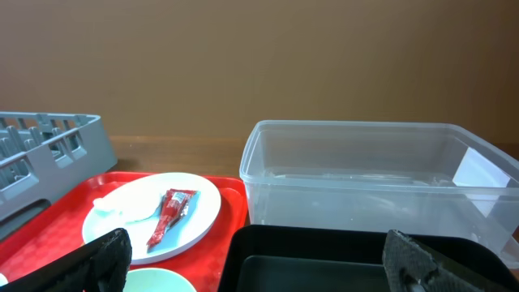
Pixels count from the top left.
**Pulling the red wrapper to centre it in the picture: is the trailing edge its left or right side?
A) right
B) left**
B

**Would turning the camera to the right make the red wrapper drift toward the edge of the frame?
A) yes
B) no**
A

